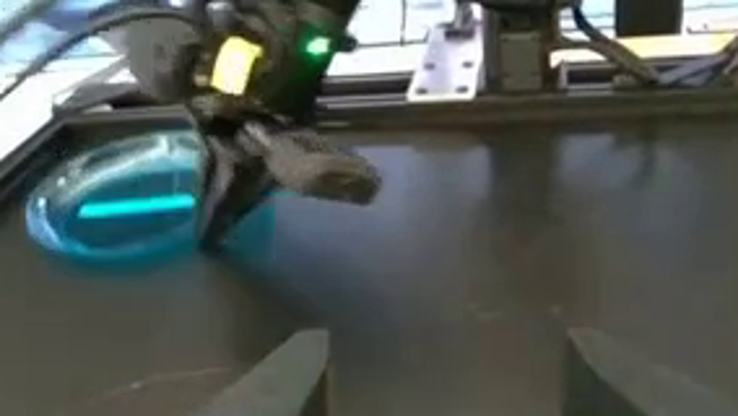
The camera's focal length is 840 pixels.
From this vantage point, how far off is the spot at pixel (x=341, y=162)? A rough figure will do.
Roughly 417 millimeters
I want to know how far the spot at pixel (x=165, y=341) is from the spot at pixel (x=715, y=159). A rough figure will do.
Roughly 348 millimeters
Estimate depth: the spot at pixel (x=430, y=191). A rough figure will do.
Roughly 532 millimeters
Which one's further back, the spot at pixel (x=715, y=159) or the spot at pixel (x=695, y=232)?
The spot at pixel (x=715, y=159)
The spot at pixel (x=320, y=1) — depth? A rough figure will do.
Roughly 438 millimeters
